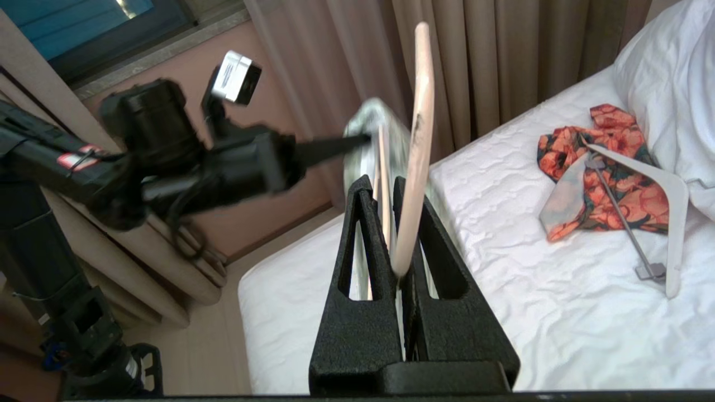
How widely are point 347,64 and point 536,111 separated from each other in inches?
35.32

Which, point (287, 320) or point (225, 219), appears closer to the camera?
point (287, 320)

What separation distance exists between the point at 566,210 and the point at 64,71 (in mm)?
1768

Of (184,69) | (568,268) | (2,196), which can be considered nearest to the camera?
(2,196)

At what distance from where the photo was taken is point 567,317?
2.434 feet

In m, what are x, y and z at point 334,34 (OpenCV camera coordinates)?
(-0.112, -0.760, 1.610)

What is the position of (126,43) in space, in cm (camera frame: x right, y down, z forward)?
(-90.6, -62.1, 137.9)

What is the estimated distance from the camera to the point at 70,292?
52.0cm

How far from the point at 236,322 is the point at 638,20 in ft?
7.940

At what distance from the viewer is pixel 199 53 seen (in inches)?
54.81

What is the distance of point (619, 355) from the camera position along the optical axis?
2.194 ft

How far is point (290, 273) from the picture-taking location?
1.016 meters

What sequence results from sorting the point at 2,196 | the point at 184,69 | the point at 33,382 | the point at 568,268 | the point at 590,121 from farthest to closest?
the point at 33,382 > the point at 184,69 > the point at 590,121 > the point at 568,268 > the point at 2,196

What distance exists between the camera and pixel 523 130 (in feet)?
3.812

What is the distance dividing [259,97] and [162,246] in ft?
2.713

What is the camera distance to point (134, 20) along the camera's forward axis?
1368mm

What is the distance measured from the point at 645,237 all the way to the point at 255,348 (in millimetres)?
969

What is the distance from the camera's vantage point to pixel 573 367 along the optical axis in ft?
2.219

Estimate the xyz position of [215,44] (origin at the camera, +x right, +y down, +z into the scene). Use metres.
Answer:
(-0.565, -0.625, 1.403)

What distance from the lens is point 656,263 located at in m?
0.766

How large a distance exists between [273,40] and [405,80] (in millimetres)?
699

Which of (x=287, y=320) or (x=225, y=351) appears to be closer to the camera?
(x=287, y=320)
